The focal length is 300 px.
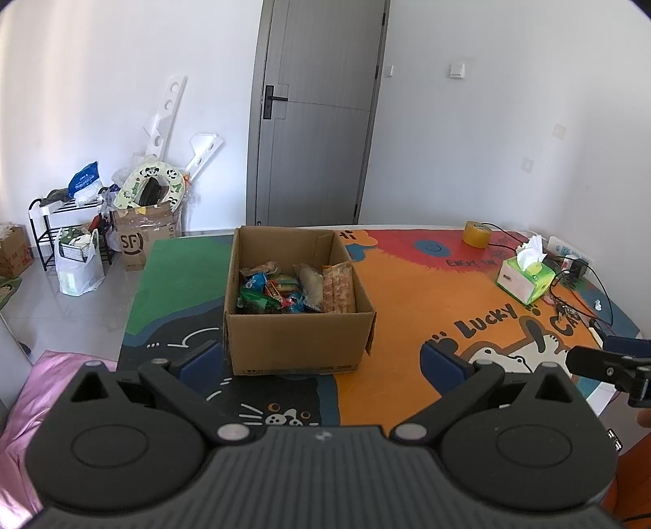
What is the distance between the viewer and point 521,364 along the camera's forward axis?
385 millimetres

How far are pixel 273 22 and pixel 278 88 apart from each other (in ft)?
1.560

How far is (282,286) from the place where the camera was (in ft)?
1.464

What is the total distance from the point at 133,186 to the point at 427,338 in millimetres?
1630

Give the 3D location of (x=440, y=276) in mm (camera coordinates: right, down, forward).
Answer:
(242, 9, 594)

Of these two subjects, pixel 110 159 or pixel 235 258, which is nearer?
pixel 235 258

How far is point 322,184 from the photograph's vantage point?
7.075ft

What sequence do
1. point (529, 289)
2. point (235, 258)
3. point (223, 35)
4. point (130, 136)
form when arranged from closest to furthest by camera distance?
point (235, 258) < point (529, 289) < point (223, 35) < point (130, 136)

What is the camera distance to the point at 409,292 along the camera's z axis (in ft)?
1.739

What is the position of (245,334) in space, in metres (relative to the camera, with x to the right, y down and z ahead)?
(-0.077, 0.062, 0.289)

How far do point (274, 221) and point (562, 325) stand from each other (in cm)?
197.5

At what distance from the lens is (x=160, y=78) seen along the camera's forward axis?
54.20 inches

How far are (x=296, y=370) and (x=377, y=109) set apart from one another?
2.067 m

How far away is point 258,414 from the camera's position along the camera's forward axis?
0.293 metres

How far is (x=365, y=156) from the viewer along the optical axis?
2.111 meters

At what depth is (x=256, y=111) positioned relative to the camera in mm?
1715

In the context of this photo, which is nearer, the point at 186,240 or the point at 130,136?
the point at 186,240

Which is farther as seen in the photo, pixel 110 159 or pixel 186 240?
pixel 110 159

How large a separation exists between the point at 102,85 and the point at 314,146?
1.551 m

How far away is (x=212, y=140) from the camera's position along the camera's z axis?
64.70 inches

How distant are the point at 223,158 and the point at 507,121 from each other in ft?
5.393

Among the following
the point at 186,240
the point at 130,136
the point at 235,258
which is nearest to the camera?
the point at 235,258

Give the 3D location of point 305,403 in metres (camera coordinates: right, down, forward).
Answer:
(-0.019, 0.147, 0.315)
